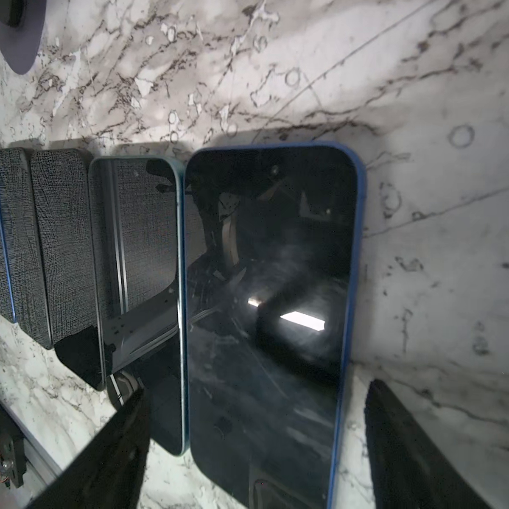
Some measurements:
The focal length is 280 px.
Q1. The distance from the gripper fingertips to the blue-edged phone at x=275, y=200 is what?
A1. 6.6 centimeters away.

